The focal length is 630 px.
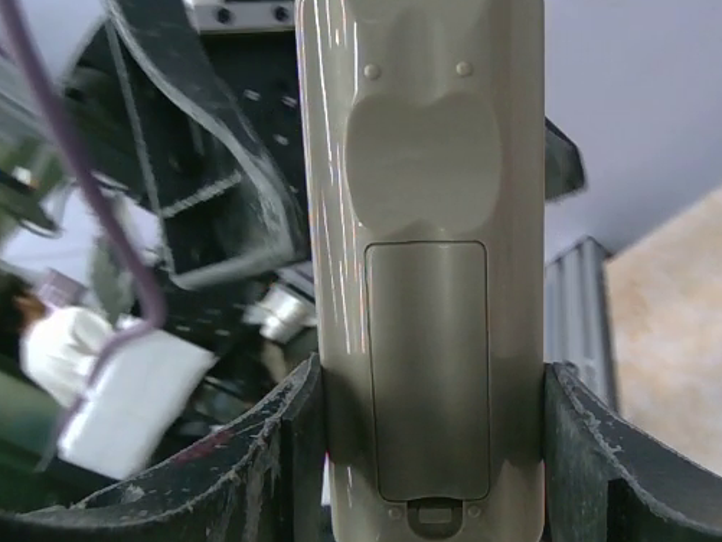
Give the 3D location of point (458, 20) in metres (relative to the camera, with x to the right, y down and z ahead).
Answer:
(0.018, -0.045, 0.112)

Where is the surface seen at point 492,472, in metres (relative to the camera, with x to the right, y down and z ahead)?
(0.027, 0.041, 0.122)

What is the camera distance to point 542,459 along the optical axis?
12.5cm

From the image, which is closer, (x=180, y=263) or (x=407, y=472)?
(x=407, y=472)

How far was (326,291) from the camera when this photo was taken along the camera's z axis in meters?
0.129

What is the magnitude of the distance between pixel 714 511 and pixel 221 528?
0.175 ft

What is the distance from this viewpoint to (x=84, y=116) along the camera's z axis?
29.4cm

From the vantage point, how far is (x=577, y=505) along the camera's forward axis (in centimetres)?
9.1

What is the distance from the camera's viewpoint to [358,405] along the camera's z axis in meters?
0.127

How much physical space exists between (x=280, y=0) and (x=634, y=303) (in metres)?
0.445

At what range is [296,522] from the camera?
0.312 ft

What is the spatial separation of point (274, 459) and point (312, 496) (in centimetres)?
1.9

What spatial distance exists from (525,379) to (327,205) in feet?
0.172

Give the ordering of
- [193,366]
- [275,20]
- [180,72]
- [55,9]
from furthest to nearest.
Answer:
[55,9] → [193,366] → [275,20] → [180,72]

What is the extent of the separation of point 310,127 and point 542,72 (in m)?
0.046

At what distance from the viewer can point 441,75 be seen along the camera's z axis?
0.114 m

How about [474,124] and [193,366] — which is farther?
[193,366]

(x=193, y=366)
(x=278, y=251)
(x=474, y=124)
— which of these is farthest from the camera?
(x=193, y=366)

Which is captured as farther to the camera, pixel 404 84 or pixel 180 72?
pixel 180 72

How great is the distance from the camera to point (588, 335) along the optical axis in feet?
1.893

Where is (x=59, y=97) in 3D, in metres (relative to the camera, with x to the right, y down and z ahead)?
(-0.125, -0.073, 0.285)

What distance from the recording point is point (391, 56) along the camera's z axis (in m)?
0.115

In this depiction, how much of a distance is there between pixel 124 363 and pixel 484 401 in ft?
1.080
